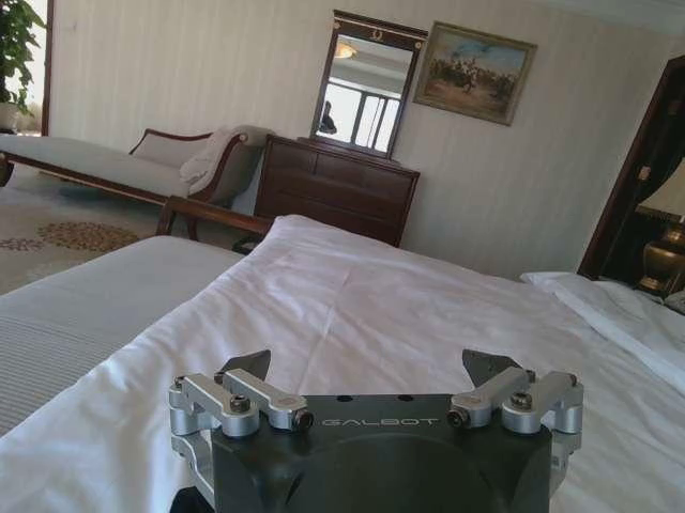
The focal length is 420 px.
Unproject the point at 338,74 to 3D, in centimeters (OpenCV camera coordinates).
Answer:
(-3.5, -148.1, 331.9)

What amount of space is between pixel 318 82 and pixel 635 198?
2.621 meters

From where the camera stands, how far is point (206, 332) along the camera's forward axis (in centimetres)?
72.8

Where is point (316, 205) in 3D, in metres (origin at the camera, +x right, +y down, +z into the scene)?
(-0.202, -0.417, 3.163)

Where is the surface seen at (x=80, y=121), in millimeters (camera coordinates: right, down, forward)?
(-2299, -1229, 3665)

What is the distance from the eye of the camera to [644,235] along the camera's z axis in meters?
3.166

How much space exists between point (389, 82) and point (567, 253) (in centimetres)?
204.9

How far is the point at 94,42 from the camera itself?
348.5 centimetres

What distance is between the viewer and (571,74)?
318.3 centimetres

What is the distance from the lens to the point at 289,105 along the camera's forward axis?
3.461 meters

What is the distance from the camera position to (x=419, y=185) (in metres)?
3.519

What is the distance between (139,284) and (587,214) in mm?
3437

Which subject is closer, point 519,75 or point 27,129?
point 519,75

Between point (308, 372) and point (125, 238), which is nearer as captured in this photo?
point (308, 372)

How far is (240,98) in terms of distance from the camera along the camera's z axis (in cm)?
348.9

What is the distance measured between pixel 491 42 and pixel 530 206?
1.318 m

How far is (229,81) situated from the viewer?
11.359 ft

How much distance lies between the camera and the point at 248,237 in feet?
10.823

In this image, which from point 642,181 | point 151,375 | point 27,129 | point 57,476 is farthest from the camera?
point 27,129

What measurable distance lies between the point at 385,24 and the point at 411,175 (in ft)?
3.911

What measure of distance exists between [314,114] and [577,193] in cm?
223.7

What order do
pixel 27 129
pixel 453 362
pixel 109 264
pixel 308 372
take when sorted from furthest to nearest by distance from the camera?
pixel 27 129 → pixel 109 264 → pixel 453 362 → pixel 308 372

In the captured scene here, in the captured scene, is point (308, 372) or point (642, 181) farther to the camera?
point (642, 181)
